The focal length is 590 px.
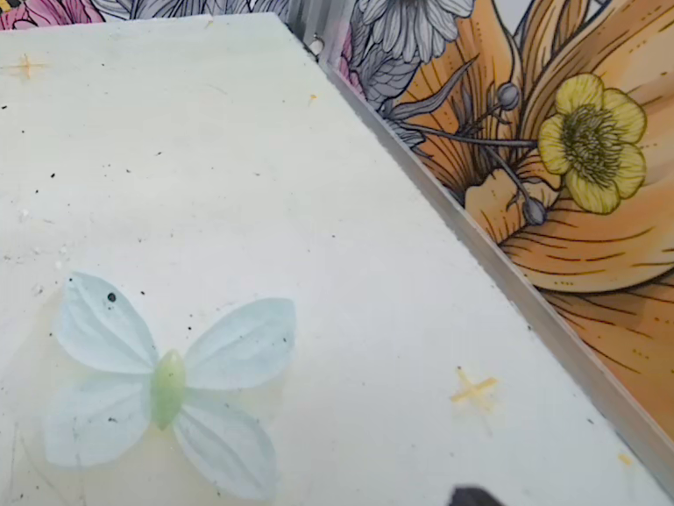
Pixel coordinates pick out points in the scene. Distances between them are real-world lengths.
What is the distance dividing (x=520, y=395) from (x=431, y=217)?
9.6 centimetres

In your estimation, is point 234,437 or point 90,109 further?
point 90,109

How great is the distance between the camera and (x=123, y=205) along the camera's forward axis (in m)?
0.28

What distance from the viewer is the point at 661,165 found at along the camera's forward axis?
326 millimetres

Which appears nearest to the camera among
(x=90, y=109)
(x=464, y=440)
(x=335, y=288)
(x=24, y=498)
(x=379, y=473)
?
(x=24, y=498)

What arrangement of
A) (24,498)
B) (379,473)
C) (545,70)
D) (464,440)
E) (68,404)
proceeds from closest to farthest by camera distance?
(24,498) < (68,404) < (379,473) < (464,440) < (545,70)

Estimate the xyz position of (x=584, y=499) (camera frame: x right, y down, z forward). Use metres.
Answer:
(0.081, 0.080, 0.255)

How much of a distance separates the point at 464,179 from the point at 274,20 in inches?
6.95

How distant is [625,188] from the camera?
34.2 centimetres

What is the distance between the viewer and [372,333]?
0.908ft

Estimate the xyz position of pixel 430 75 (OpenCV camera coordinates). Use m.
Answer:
(0.059, -0.114, 0.433)

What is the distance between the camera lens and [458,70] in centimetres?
41.2

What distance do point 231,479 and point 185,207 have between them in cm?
13.1

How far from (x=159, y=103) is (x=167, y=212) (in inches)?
3.62

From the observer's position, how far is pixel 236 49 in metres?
0.41

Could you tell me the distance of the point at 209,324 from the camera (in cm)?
25.3

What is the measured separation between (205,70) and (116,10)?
0.356 feet

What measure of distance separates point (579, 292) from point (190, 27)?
0.29m

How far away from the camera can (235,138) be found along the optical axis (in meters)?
0.34

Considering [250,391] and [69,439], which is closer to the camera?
[69,439]

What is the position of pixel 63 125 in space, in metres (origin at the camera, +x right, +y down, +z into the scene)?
(-0.157, -0.067, 0.311)

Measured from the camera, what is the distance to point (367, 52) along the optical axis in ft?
1.58

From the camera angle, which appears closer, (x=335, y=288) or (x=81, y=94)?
(x=335, y=288)
